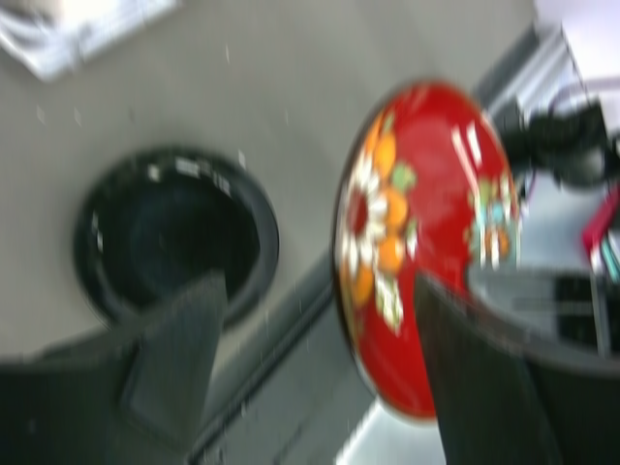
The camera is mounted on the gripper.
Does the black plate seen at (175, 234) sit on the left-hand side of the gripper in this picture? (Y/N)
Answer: Y
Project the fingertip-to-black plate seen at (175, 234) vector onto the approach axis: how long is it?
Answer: about 4.1 inches
